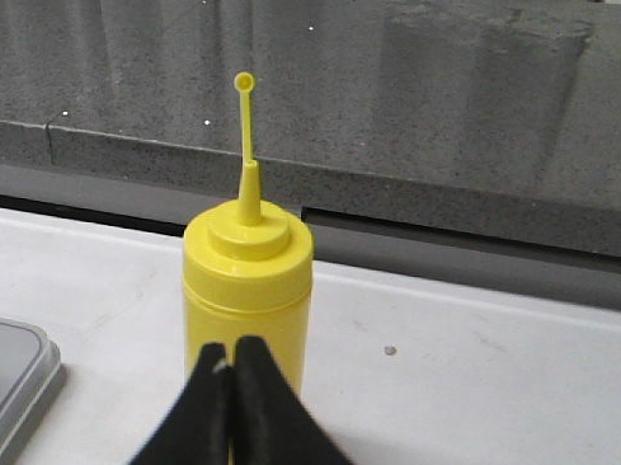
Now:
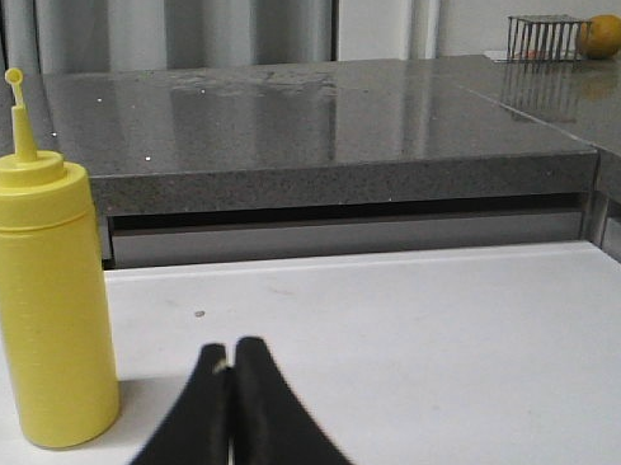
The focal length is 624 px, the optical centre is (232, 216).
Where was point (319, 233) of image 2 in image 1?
[552, 272]
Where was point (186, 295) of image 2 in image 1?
[376, 316]
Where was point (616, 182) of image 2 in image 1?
out of view
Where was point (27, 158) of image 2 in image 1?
[248, 218]
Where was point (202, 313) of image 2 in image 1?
[393, 350]
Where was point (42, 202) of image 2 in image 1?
[260, 288]
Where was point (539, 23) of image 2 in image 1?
out of view
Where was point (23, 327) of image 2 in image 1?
hidden
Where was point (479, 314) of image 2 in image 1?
out of view
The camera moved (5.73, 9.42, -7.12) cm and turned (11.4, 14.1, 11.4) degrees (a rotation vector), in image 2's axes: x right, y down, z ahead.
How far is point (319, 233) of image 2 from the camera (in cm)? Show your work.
Match in image 1: (552, 272)
Lens distortion: small
With the camera's turn undone = (552, 272) rotated by (-11.4, -14.1, -11.4) degrees = (399, 343)
Shift in y = 343 - 233 = 110 px
Pixels from centre = 343 - 216 = 127 px
Depth = (focal length × move down - pixels from centre × move ahead) / shift = (624 × 9.42 - 127 × (-7.12)) / 110 = (5878.08 - (-904.24)) / 110 = 6782.32 / 110 = 61.7 cm
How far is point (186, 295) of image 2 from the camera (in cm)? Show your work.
Match in image 1: (376, 316)
Lens distortion: small
With the camera's turn undone = (376, 316) rotated by (-11.4, -14.1, -11.4) degrees = (253, 428)
Shift in y = 428 - 295 = 133 px
Pixels from centre = 428 - 216 = 212 px
Depth = (focal length × move down - pixels from centre × move ahead) / shift = (624 × 9.42 - 212 × (-7.12)) / 133 = (5878.08 - (-1509.44)) / 133 = 7387.52 / 133 = 55.5 cm
